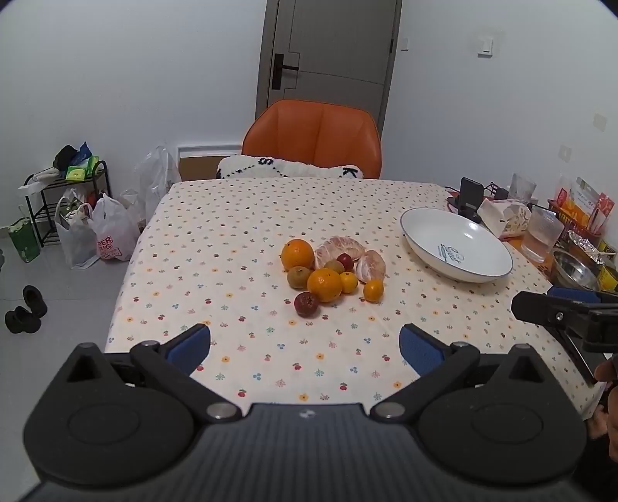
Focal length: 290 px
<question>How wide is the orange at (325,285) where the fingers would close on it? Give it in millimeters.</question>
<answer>40</answer>
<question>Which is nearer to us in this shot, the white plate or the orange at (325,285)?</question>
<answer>orange</answer>
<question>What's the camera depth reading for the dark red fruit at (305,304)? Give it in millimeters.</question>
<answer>300</answer>
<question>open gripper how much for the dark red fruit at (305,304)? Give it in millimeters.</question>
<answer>26</answer>
